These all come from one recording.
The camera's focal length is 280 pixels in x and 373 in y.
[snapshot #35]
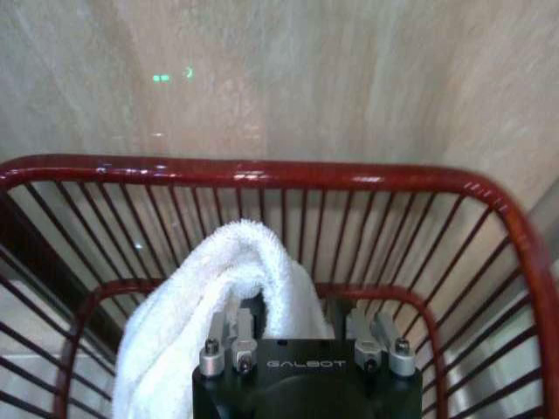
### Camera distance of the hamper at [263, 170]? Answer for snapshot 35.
~0.211 m

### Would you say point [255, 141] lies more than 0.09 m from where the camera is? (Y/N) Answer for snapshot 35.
Y

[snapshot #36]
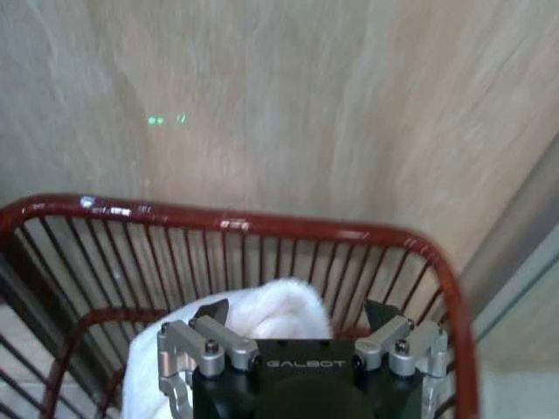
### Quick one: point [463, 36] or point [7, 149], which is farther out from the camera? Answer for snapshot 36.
point [7, 149]

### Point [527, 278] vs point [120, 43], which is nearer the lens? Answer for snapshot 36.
point [120, 43]

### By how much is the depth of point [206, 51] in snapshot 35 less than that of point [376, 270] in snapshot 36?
0.113 m

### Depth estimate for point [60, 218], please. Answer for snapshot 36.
~0.266 m

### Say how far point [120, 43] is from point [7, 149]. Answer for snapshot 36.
~0.139 m

